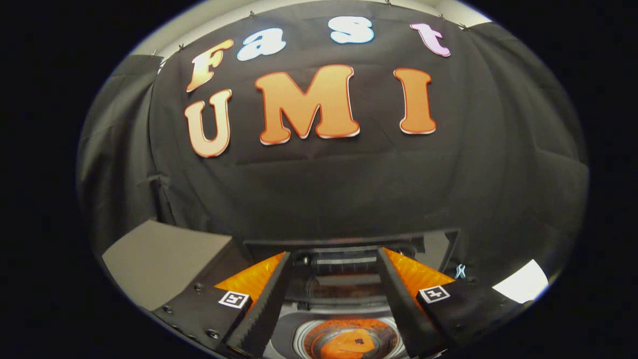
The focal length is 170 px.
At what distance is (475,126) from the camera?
0.505 metres

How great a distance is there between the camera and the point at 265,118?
1.999 feet

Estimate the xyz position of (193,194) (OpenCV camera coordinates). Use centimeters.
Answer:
(-67.7, 9.0, 75.3)

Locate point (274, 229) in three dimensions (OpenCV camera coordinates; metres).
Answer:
(-0.207, 0.261, 0.744)

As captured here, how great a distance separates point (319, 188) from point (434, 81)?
0.715 metres

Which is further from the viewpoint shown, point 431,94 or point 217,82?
point 217,82

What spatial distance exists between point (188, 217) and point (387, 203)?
3.599ft

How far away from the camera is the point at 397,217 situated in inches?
26.23

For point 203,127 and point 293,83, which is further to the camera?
point 203,127

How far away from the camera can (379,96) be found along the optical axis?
1.783 feet

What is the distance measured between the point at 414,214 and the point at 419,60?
0.787m

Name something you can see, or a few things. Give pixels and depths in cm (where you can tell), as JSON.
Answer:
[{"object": "orange garment", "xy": [349, 349]}, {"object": "grey flat panel", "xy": [160, 260]}, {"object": "top-loading washing machine", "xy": [284, 341]}, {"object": "small light-blue clip", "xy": [460, 271], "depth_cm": 68.8}]

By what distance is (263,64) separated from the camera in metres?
0.547

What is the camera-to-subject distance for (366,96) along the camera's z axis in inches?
21.61

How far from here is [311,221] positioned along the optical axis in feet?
2.326

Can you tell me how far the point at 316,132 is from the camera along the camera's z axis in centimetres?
60.6

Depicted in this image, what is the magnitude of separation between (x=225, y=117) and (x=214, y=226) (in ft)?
2.102
